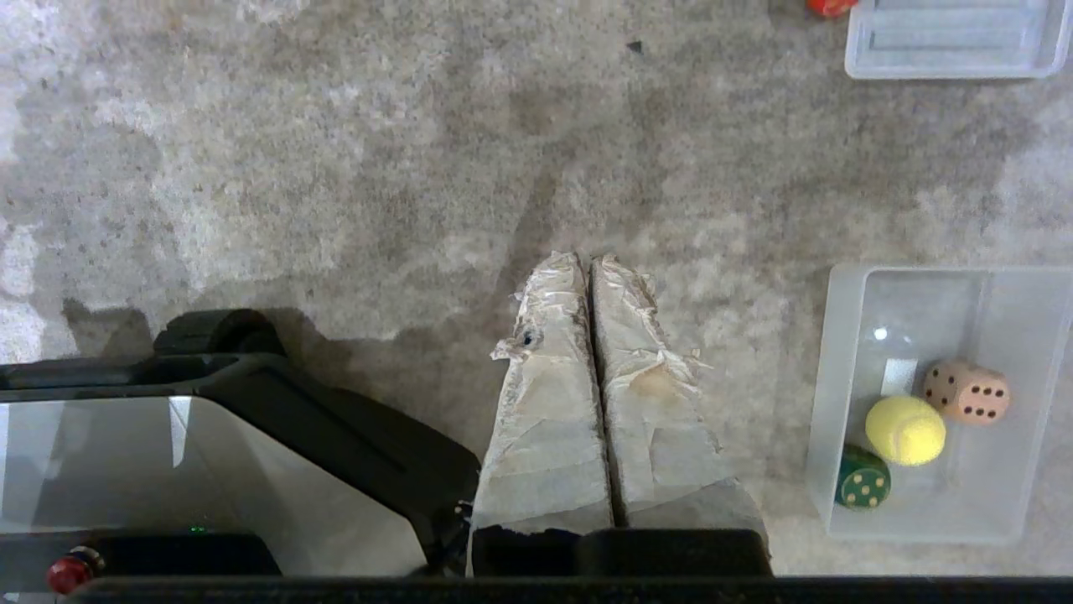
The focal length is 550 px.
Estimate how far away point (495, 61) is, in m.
0.505
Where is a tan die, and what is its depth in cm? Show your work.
Pixel: (966, 391)
Opposite edges: (957, 421), (974, 365)
Apparent size = √((974 - 957)² + (421 - 365)²) = 59 px
Actual size ≈ 5.5 cm
Depth = focal length × actual size / apparent size = 550 × 5.5 / 59 = 51.3 cm
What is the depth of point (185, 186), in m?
0.551
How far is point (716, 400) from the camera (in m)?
0.580
